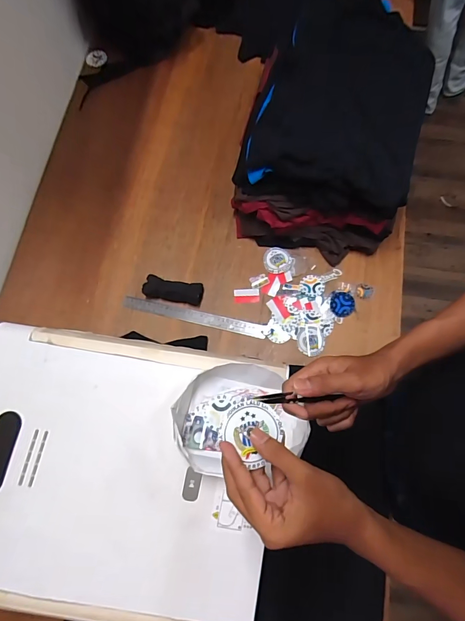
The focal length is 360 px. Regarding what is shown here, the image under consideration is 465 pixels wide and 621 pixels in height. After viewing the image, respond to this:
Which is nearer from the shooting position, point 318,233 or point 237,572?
point 237,572

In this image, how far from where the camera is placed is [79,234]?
924 mm

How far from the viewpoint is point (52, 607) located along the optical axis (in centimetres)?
49.7

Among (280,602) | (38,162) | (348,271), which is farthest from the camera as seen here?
(38,162)

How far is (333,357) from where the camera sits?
37.5cm

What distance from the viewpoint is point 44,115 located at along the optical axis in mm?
1022

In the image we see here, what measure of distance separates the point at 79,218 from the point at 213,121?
424mm

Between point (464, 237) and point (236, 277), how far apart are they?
1.39 metres

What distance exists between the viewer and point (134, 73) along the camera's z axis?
3.574ft

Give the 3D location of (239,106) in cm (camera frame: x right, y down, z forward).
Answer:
(3.3, -53.4, 101.5)

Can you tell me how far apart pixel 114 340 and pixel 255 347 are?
28.4cm

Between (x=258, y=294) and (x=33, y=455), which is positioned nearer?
(x=33, y=455)

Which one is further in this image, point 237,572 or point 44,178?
point 44,178

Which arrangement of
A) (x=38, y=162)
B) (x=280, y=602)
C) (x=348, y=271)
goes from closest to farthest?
(x=280, y=602) < (x=348, y=271) < (x=38, y=162)

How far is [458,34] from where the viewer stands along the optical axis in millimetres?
1690

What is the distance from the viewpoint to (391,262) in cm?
78.4

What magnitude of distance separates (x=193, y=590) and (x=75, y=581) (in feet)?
0.55

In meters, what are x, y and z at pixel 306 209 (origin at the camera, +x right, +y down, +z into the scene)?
(0.163, -0.205, 0.753)

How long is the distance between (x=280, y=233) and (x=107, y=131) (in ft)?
1.82

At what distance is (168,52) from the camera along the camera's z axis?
3.567ft

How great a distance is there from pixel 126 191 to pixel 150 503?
0.73 meters

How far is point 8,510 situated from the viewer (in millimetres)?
548

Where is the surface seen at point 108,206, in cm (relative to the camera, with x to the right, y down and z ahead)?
(-29.0, -24.4, 95.2)
